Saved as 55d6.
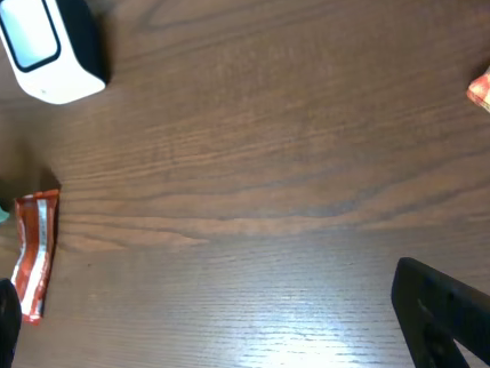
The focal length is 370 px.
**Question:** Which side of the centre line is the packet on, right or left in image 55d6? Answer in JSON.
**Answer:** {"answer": "left"}

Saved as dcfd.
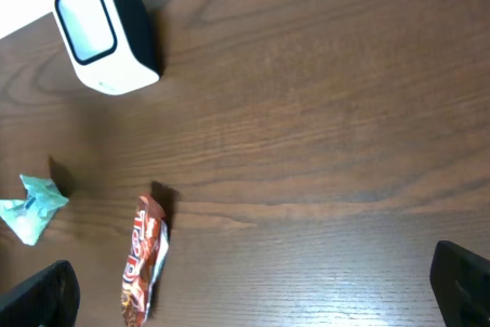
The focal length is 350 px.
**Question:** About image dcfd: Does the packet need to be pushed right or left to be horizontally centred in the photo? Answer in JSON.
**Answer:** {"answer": "right"}

